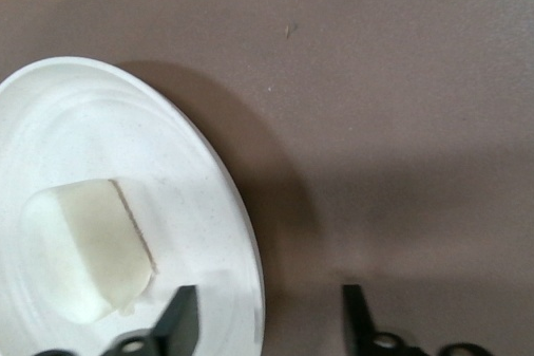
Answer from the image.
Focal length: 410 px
- TCP vertical move in camera frame for the plate @ (x=197, y=175): up
- left or right the plate @ (x=197, y=175): left
- side shift to align with the bun @ (x=87, y=249) (cm): 8.1 left
